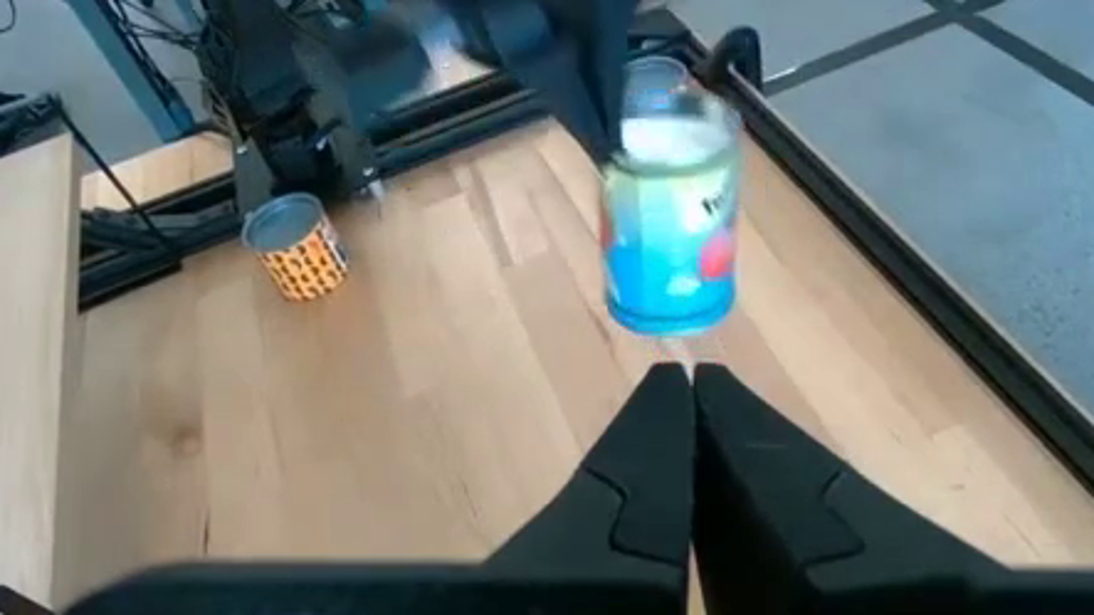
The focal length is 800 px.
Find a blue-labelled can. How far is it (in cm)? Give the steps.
Location: (670, 179)
Edge pixels: (604, 195), (737, 200)
Apparent size = √((737 − 604)² + (200 − 195)²) = 133 px
Real size ≈ 6.1 cm
Distance = focal length × real size ÷ apparent size = 800 × 6.1 ÷ 133 = 36.7 cm
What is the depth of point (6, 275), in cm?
48.3
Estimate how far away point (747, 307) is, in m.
0.562
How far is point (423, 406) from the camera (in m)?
0.551
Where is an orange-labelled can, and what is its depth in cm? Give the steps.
Location: (292, 238)
Edge pixels: (269, 203), (327, 290)
Apparent size = √((327 − 269)² + (290 − 203)²) = 105 px
Real size ≈ 8.2 cm
Distance = focal length × real size ÷ apparent size = 800 × 8.2 ÷ 105 = 62.5 cm
